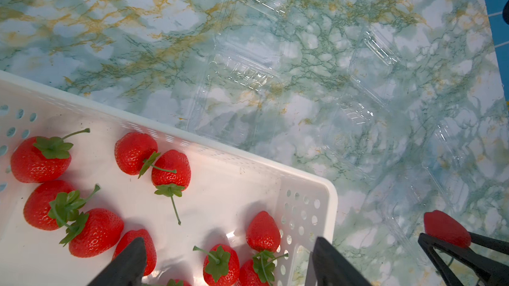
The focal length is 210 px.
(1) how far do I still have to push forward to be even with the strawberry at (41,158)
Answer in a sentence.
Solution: Ignoring sideways offset, the strawberry at (41,158) is ahead of the fingertips along the approach axis by 3.4 in.
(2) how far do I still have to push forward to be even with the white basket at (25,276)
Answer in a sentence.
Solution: Ignoring sideways offset, the white basket at (25,276) is ahead of the fingertips along the approach axis by 2.1 in.
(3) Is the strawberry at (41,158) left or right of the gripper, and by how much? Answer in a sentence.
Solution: Compared with the fingertips, the strawberry at (41,158) sits off to the side by 6.2 in to the left.
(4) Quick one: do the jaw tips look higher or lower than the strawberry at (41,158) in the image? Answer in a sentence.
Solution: In the image, the jaw tips appear lower than the strawberry at (41,158).
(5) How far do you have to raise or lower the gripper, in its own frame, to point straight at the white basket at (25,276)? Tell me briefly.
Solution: Shift 4.5 in down.
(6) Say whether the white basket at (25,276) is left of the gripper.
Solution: yes
